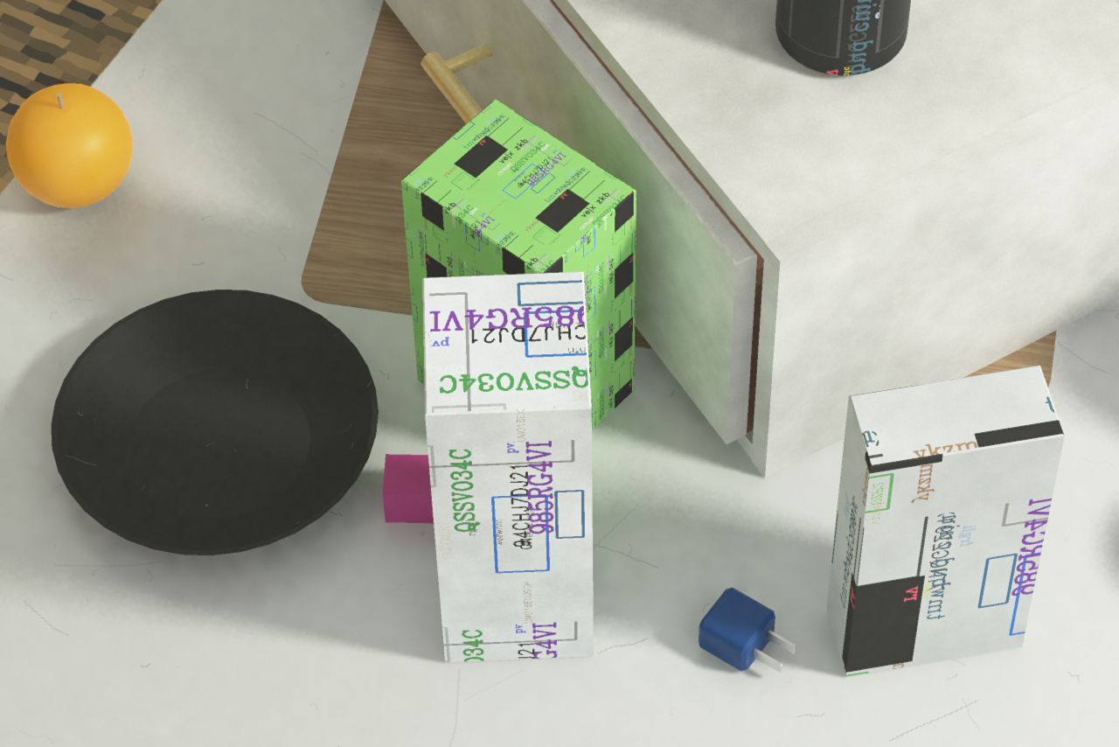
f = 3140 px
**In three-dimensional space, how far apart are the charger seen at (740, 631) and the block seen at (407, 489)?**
~0.6 feet

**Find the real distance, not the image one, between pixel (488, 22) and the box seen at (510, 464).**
~1.1 feet

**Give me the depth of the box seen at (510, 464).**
~4.6 feet

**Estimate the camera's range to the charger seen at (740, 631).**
~5.0 feet

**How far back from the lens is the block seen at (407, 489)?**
~5.2 feet

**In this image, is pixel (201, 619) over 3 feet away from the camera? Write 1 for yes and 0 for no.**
1

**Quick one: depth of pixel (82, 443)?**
~5.3 feet

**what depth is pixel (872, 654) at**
~5.0 feet

